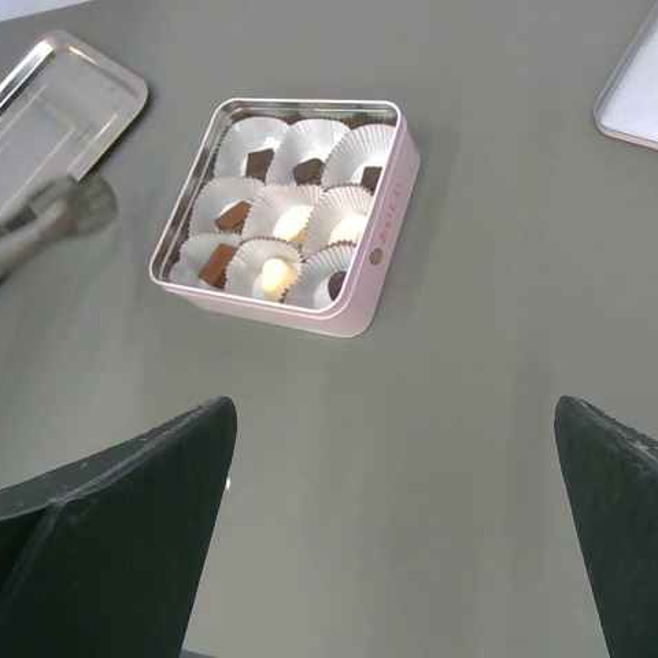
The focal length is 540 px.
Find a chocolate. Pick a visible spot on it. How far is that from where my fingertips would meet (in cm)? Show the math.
Where the fingertips would meet: pixel (393, 406), depth ≈ 14.9 cm
Chocolate: pixel (232, 220), depth ≈ 45.7 cm
Ahead = object depth − fingertip depth = 45.7 − 14.9 = 30.8 cm
Right of the fingertips ≈ -14.5 cm
Down from the fingertips ≈ -11.7 cm
Straight-line distance = √(ahead² + right² + down²) = √(30.8² + (-14.5)² + (-11.7)²) = 36.0 cm
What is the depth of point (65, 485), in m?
0.083
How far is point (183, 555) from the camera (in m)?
0.113
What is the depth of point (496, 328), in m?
0.388
